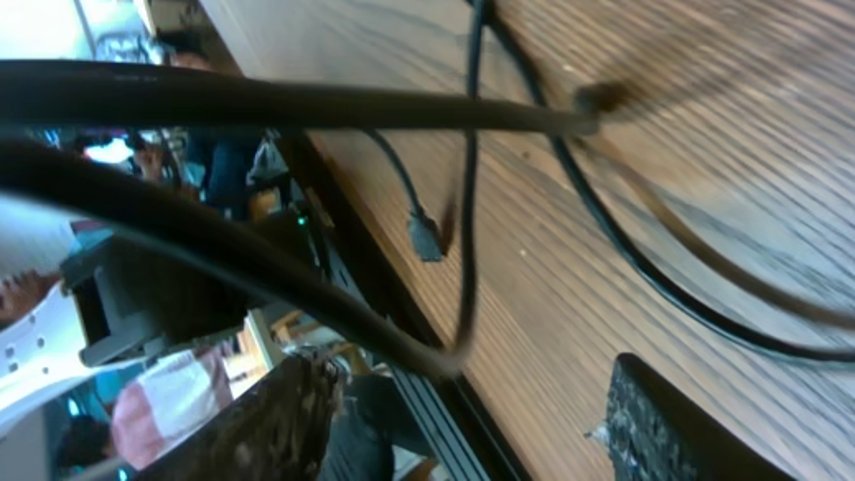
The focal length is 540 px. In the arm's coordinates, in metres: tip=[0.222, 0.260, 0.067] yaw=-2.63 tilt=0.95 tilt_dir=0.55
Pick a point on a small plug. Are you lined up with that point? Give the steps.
Small plug: at (424, 233)
Spot straight below the gripper: (729, 240)
Offset right in the picture ≈ -0.151 m
Offset up in the picture ≈ -0.072 m
Picture right, in the arm's axes = (cos(yaw), sin(yaw)) = (cos(-2.63), sin(-2.63)) = (-0.872, -0.490)
Picture up, in the arm's axes = (-sin(yaw), cos(yaw)) = (0.490, -0.872)
Move = offset right * picture right + offset up * picture up = -0.151 * (-0.872, -0.490) + (-0.072) * (0.490, -0.872) = (0.096, 0.137) m
Goal = tip + move = (0.222, 0.260) + (0.096, 0.137) = (0.318, 0.397) m
Length of the move = sqrt(0.096^2 + 0.137^2) = 0.167 m
Lined up (within 0.02 m)? 0.167 >= 0.02, so no
